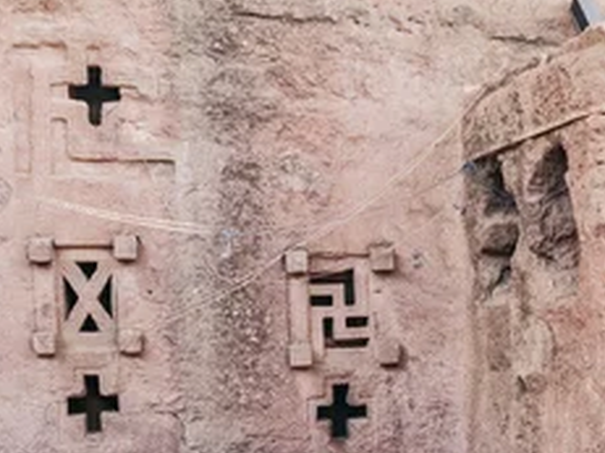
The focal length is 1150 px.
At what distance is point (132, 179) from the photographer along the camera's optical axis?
487 centimetres

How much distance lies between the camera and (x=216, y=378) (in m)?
4.84

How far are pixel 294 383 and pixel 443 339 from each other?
2.25ft

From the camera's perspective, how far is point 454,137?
16.7 ft

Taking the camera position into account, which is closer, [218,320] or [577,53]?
[577,53]

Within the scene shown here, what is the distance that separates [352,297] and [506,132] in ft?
3.40

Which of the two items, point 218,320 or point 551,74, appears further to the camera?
point 218,320

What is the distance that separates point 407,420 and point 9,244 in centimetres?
181

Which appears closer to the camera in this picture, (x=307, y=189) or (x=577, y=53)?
(x=577, y=53)

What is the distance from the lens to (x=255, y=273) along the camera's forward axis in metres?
4.90

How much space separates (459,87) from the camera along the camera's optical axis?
16.8 feet

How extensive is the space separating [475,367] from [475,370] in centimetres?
1

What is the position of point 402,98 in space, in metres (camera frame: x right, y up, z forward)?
(0.44, 0.55, 5.05)

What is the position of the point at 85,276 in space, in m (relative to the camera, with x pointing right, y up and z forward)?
(-0.88, -0.21, 4.81)

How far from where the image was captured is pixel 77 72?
191 inches

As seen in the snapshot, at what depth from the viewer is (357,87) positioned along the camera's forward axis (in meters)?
5.03

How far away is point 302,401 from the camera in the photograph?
4888mm

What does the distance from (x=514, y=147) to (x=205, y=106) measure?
1.32 m

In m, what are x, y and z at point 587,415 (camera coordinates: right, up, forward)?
(0.95, -0.63, 3.75)

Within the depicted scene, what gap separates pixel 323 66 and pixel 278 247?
2.61 feet

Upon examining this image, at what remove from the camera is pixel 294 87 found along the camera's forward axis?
16.4 ft
